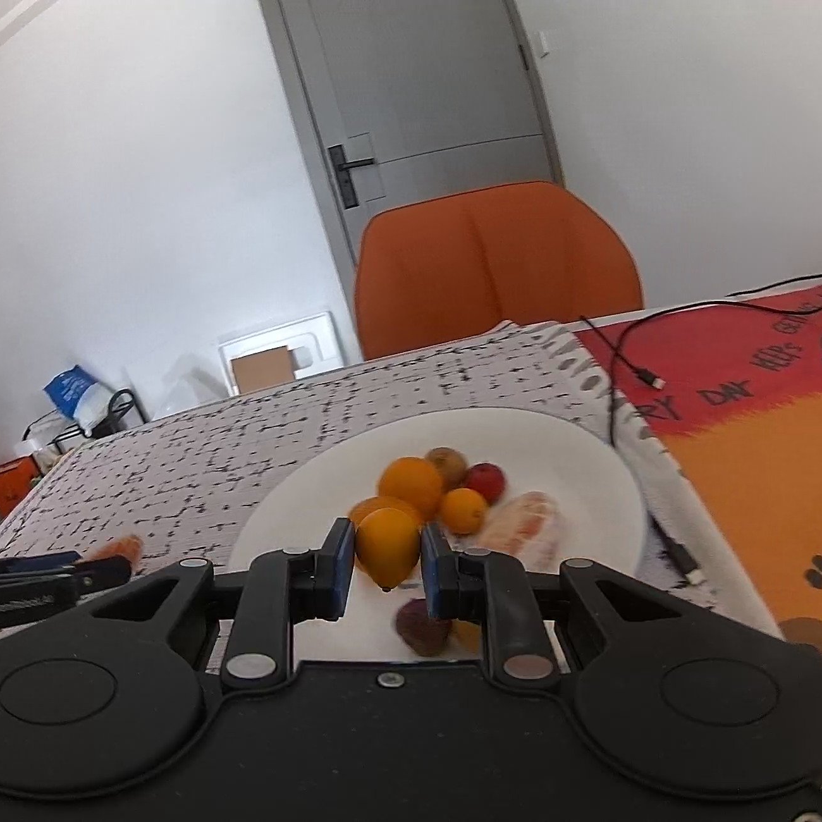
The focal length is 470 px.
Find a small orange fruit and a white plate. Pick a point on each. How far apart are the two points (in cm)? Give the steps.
Small orange fruit: pixel (410, 478), depth ≈ 24.9 cm
White plate: pixel (544, 452), depth ≈ 25.8 cm
Offset across the image ≈ 7.7 cm
Depth offset = 25.8 - 24.9 = 0.9 cm
Distance = √(offset across the image² + depth offset²) = √(7.7² + 0.9²) = 7.8 cm
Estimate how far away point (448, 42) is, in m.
1.263
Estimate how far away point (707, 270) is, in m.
0.829
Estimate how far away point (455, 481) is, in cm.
26.5
